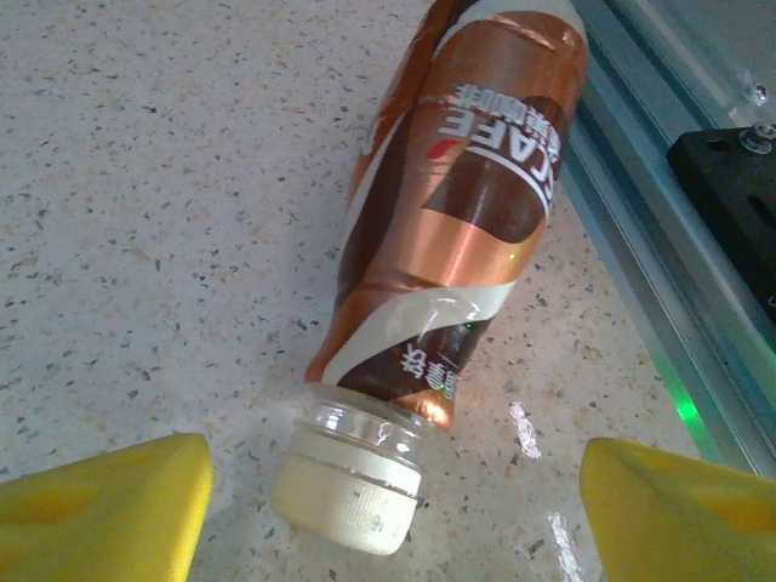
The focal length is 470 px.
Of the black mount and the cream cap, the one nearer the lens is the cream cap.
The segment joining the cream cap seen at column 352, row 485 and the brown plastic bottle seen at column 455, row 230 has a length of 0.057 m.
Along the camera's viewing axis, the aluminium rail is 0.188 m out.
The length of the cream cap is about 0.030 m.
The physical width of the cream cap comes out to 0.019 m.
